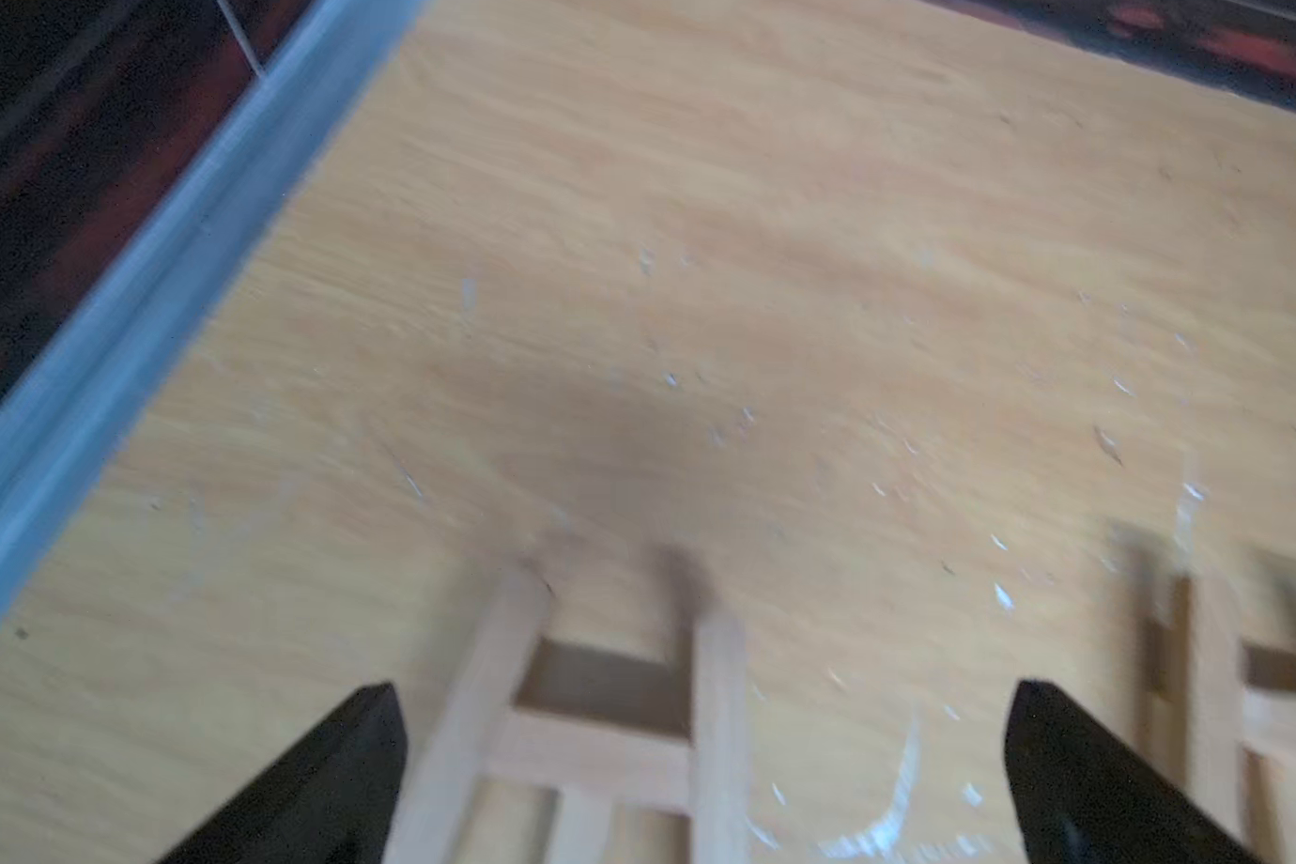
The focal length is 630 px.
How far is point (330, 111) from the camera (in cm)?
36.7
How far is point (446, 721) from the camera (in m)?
0.196
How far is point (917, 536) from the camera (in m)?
0.273
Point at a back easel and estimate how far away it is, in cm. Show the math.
Position in the image: (605, 766)
Opposite edges: (430, 741), (748, 741)
Span in pixels = 748 - 430 = 318 px
Physical span ≈ 9.8 cm
Depth = focal length × physical span / span in pixels = 630 × 9.8 / 318 = 19.4 cm
